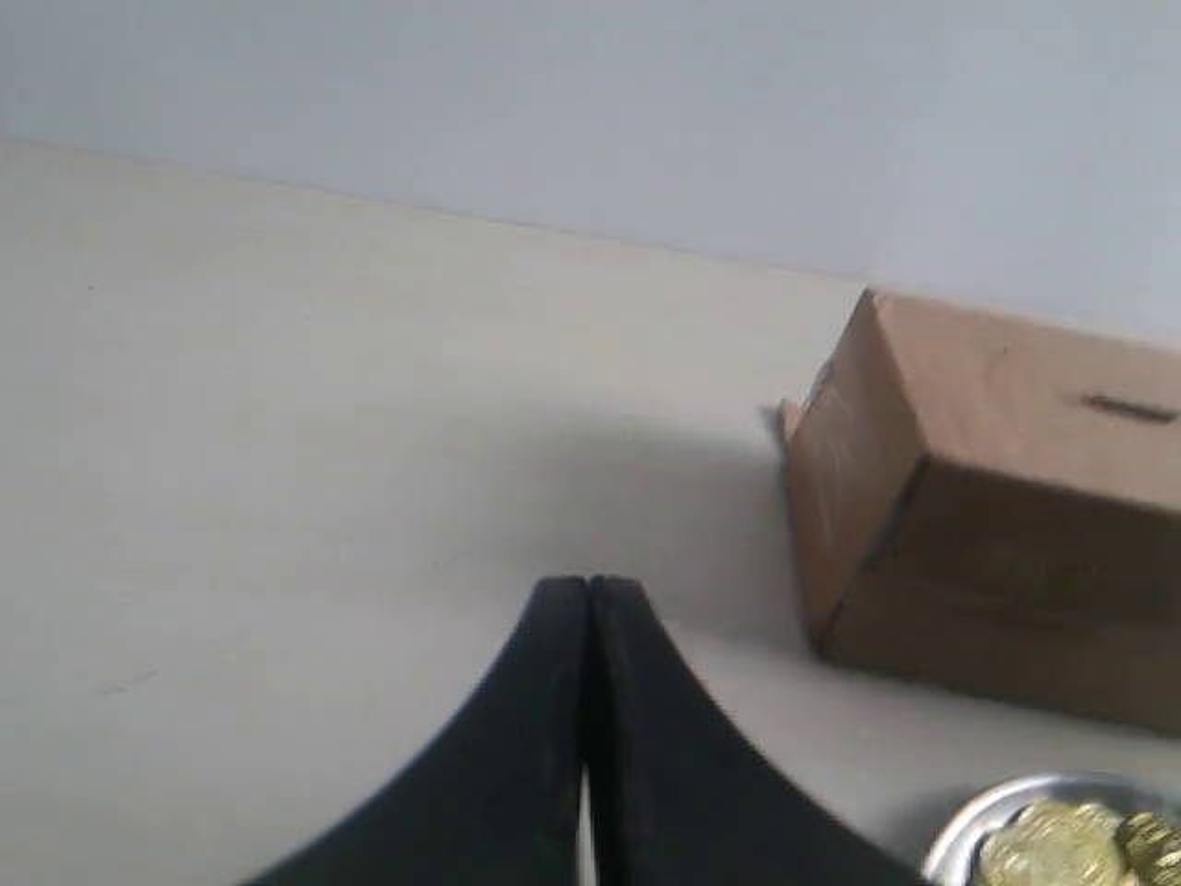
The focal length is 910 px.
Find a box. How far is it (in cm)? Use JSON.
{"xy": [978, 501], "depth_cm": 32.3}
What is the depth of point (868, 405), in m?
0.382
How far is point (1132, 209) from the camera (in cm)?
67.2
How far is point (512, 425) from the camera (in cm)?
46.6
